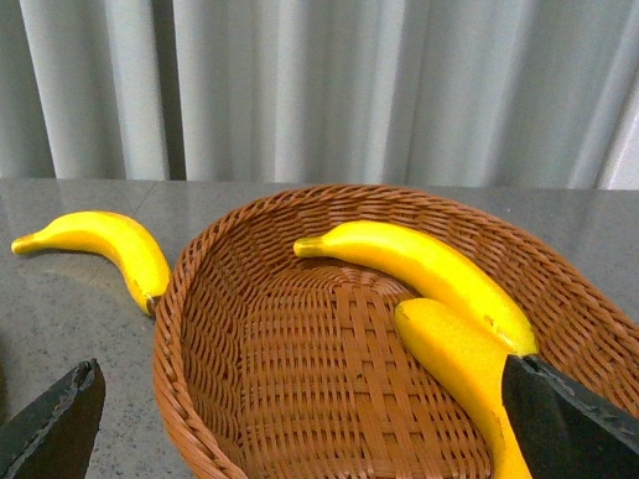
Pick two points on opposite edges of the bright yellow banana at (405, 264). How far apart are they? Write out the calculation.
Actual size ≈ 15.4 cm
Opposite edges: (331, 231), (525, 317)
Apparent size = sqrt((525 - 331)^2 + (317 - 231)^2) = 212 px
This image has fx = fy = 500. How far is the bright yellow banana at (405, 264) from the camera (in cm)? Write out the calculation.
Distance from the camera = focal length * actual size / apparent size = 500 * 15.4 / 212 = 36.3 cm
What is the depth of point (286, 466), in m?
0.254
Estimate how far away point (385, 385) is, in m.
0.302
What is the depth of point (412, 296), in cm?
38.3
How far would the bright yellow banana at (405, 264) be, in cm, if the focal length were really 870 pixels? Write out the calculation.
Distance from the camera = focal length * actual size / apparent size = 870 * 15.4 / 212 = 63.2 cm
